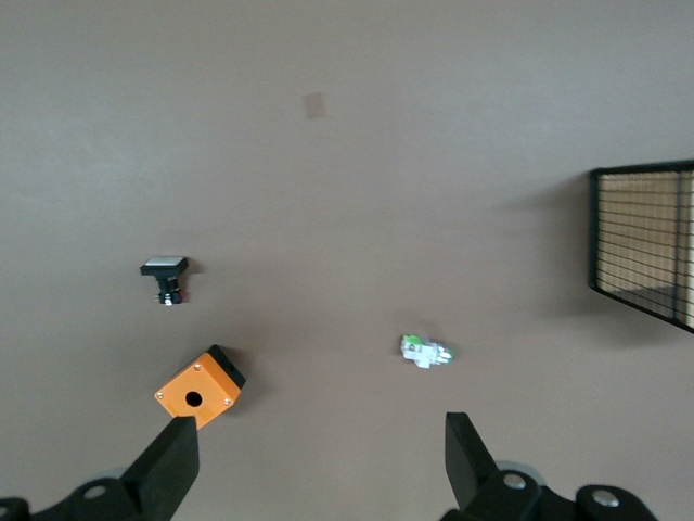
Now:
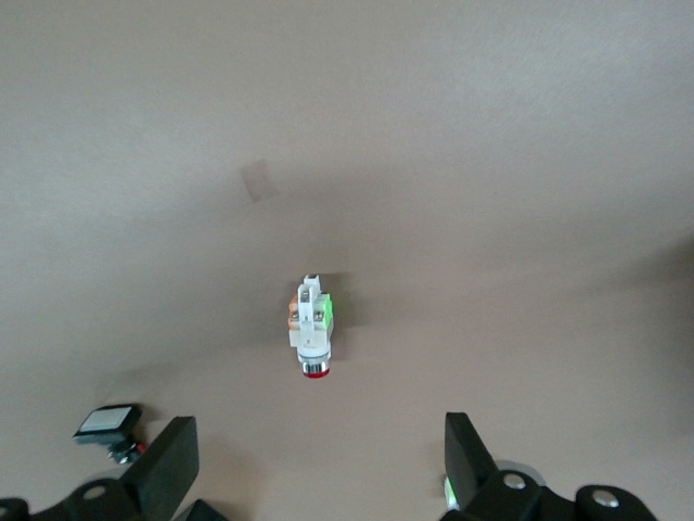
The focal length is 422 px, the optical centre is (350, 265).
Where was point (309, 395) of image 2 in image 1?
[318, 263]
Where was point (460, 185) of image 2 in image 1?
[439, 127]
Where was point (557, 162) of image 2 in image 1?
[496, 122]
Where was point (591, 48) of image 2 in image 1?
[519, 60]
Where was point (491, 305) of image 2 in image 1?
[449, 210]
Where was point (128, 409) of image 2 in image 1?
[181, 258]
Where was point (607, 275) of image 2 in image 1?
[520, 198]
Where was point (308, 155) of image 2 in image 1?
[349, 93]
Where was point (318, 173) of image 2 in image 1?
[353, 105]
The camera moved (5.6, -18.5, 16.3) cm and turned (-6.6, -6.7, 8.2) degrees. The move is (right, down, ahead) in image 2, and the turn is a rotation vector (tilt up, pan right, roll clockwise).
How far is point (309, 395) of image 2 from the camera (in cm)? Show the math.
Same point in image 1: (318, 263)
Lens distortion: small
With the camera's turn undone = (318, 263) rotated by (6.6, 6.7, -8.2) degrees = (364, 215)
Parallax in y = 215 - 395 = -180 px
Pixels from centre = 215 - 265 = -50 px
Depth = (focal length × move down - pixels from centre × move ahead) / parallax = (422 × (-18.5) - (-50) × 16.3) / (-180) = (-7807 - (-815)) / (-180) = -6992 / (-180) = 38.8 cm
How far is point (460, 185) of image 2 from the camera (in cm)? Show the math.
Same point in image 1: (439, 127)
Lens distortion: small
With the camera's turn undone = (439, 127) rotated by (6.6, 6.7, -8.2) degrees = (471, 50)
Parallax in y = 50 - 185 = -135 px
Pixels from centre = 50 - 265 = -215 px
Depth = (focal length × move down - pixels from centre × move ahead) / parallax = (422 × (-18.5) - (-215) × 16.3) / (-135) = (-7807 - (-3504.5)) / (-135) = -4302.5 / (-135) = 31.9 cm
